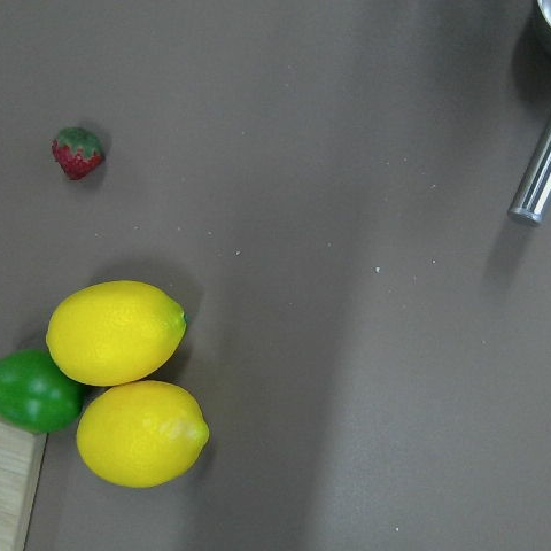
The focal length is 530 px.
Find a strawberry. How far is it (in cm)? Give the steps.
Position in the image: (77, 148)
Edges: (59, 163), (95, 136)
Span in pixels = √((95 − 59)² + (163 − 136)²) = 45 px
Real span ≈ 3.0 cm
Depth = focal length × real span ÷ span in pixels = 530 × 3.0 ÷ 45 = 35.3 cm
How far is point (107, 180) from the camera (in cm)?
38.2
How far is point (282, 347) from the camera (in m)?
0.366
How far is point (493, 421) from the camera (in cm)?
34.7
